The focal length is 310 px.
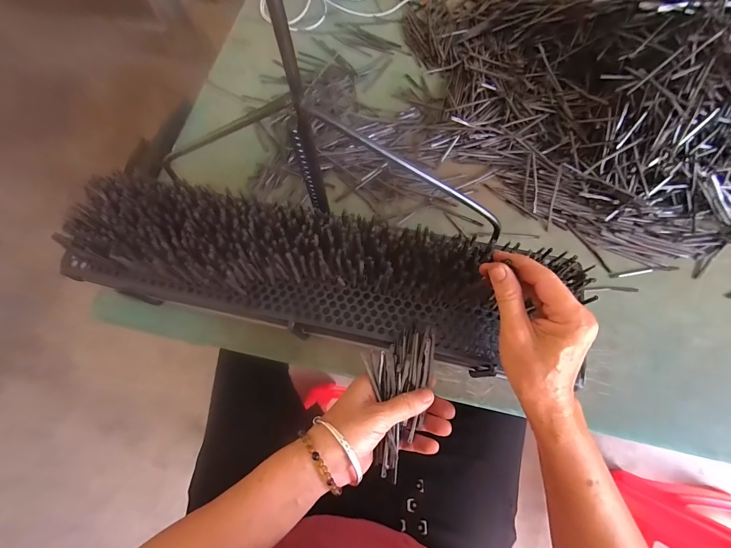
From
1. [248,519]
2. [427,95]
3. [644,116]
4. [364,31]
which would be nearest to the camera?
[248,519]

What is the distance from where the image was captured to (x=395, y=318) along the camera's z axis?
1.111ft

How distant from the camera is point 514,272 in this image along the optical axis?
25.4 centimetres

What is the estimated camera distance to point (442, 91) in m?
0.546

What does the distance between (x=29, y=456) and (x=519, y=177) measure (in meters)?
1.596

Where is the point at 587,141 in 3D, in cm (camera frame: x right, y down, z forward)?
(33.6, -20.1, 46.6)

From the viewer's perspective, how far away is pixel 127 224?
1.140 feet

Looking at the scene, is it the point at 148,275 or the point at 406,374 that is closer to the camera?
the point at 406,374

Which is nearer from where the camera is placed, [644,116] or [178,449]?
[644,116]

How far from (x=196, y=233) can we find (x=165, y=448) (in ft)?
2.802

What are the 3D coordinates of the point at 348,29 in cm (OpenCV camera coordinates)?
(-3.4, -48.7, 61.5)

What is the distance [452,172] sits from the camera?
1.616 ft

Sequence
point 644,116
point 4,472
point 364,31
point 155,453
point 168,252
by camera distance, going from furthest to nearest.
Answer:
1. point 4,472
2. point 155,453
3. point 364,31
4. point 644,116
5. point 168,252

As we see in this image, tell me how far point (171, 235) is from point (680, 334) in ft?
2.105

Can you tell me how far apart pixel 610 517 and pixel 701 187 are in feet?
1.550

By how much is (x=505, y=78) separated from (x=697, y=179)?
1.041 feet

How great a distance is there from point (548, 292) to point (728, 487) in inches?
54.52

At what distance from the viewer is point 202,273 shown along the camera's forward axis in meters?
0.326

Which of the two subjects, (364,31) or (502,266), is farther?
(364,31)

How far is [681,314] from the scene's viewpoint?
0.414m

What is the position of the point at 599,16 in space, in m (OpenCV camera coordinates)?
(0.364, -0.401, 0.482)

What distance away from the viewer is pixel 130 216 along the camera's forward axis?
1.156 feet

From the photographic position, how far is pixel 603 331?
41.8 centimetres
